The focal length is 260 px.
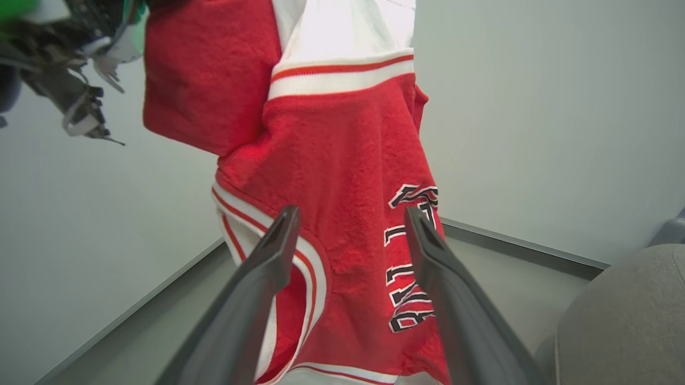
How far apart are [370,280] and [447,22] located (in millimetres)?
527

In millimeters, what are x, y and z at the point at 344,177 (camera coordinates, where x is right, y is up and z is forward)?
(2, 9, 157)

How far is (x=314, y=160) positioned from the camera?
0.144 metres

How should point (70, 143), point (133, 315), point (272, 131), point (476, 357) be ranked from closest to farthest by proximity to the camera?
point (476, 357)
point (272, 131)
point (70, 143)
point (133, 315)

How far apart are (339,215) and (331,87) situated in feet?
0.251

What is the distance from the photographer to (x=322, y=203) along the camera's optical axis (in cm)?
15.9

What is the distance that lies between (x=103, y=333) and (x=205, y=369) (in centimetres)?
65.7

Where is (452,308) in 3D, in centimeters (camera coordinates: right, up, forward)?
(2.8, -3.0, 6.7)

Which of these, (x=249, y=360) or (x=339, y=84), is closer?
(x=249, y=360)

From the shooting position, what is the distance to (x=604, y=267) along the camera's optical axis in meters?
0.576

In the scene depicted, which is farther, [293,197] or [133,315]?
[133,315]

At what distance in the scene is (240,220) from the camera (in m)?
0.141

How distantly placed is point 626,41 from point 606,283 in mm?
381

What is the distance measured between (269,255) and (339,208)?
0.277 feet

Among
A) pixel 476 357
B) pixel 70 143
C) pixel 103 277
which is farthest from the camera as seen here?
pixel 103 277

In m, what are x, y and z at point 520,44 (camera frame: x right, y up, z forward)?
(0.321, 0.265, 0.460)

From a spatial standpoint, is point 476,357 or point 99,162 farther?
point 99,162

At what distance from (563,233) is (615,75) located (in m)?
0.339

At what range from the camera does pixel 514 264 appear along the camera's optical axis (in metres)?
0.672

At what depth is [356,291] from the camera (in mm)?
190

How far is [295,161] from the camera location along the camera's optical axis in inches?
5.48

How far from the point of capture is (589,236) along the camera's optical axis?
22.13 inches

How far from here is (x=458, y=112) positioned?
0.568m
